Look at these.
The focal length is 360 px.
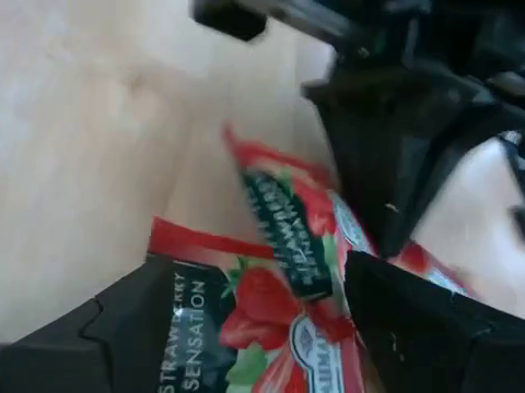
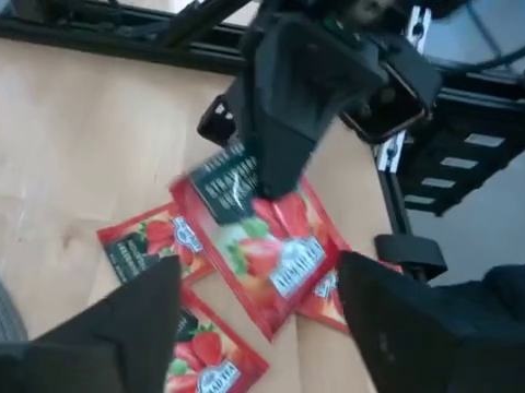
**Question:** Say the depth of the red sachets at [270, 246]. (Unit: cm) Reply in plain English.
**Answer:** From the lens, the red sachets at [270, 246] is about 15 centimeters away.

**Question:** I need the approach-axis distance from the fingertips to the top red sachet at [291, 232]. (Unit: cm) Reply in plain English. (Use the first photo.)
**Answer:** Projected onto the approach axis, the distance from the fingertips to the top red sachet at [291, 232] comes to 1 centimeter.

